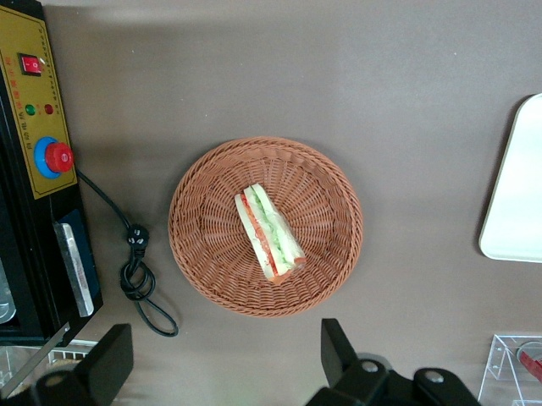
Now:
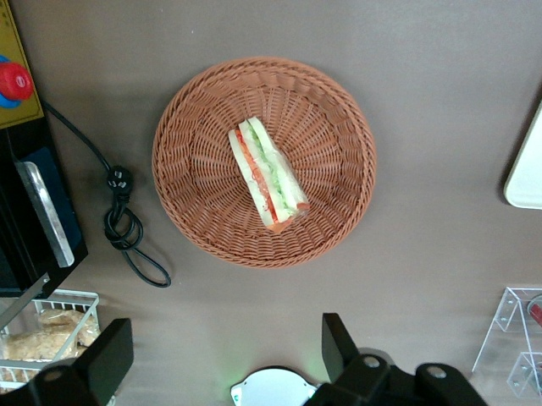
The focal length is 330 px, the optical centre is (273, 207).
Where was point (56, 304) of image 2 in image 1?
[67, 354]
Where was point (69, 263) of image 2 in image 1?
[88, 313]
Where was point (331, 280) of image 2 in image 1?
hidden
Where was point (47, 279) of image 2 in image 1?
[67, 328]
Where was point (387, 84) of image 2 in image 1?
[369, 155]
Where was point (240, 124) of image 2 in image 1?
[245, 190]
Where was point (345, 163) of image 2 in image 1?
[336, 222]
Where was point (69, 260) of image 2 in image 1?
[89, 310]
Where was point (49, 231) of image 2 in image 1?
[75, 283]
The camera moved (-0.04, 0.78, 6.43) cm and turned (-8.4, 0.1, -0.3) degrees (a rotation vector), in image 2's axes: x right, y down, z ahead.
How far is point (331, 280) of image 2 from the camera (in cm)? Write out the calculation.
Same point in image 1: hidden, so can't triangulate
Estimated depth ≈ 57.2 cm
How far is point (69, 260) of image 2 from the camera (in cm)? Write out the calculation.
Same point in image 1: (89, 310)
Lens distortion: small
With the camera's turn undone = (89, 310) rotated by (8.4, -0.1, 0.3) degrees = (94, 258)
Disparity in x = 94 - 69 = 25 px
Pixels from centre = 94 - 273 = -179 px
Depth = (focal length * move right - pixels from centre * move ahead) / disparity = (330 * (-0.04) - (-179) * 6.43) / 25 = (-13.2 - (-1150.97)) / 25 = 1137.77 / 25 = 45.5 cm
